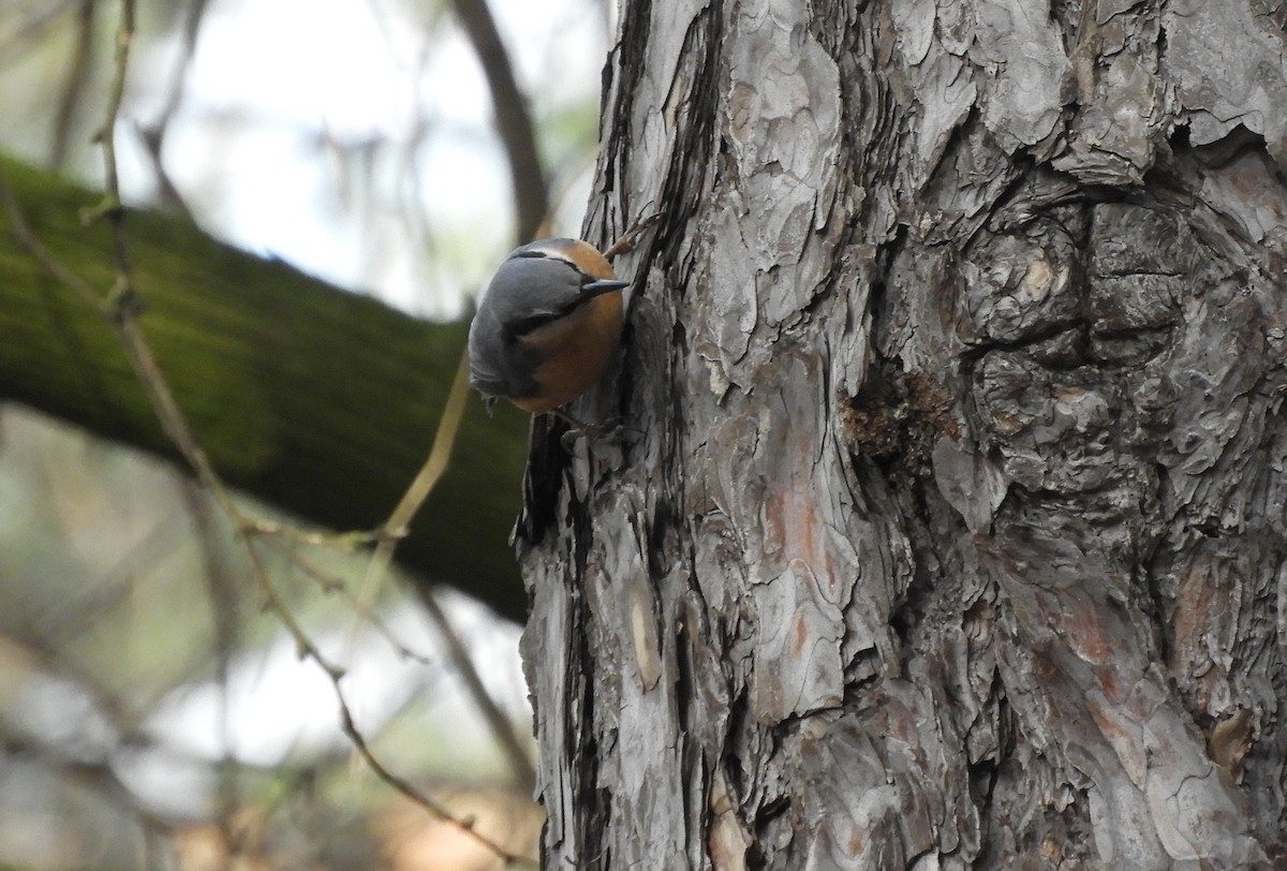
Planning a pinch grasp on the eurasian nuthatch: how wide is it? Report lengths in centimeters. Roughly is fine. 6 centimetres
